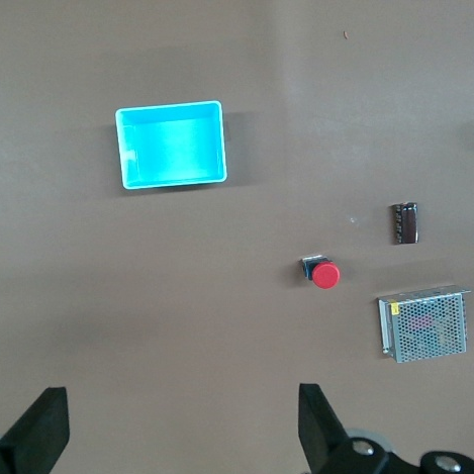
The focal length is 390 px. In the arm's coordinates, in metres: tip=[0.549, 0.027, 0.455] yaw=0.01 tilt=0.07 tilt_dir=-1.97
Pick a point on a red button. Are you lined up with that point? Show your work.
Red button: at (325, 273)
Spot straight below the gripper: (212, 241)
Gap right in the picture ≈ 0.161 m
Gap up in the picture ≈ -0.038 m
Picture right, in the arm's axes = (cos(yaw), sin(yaw)) = (cos(0.01), sin(0.01)) = (1.000, 0.010)
Picture up, in the arm's axes = (-sin(yaw), cos(yaw)) = (-0.010, 1.000)
Move = gap right × picture right + gap up × picture up = 0.161 × (1.000, 0.010) + (-0.038) × (-0.010, 1.000) = (0.161, -0.036) m
Goal = tip + move = (0.549, 0.027) + (0.161, -0.036) = (0.710, -0.009) m
Distance to move = √(0.161² + (-0.036)²) = 0.165 m
Lined up (within 0.02 m)? 0.165 ≥ 0.02, so no
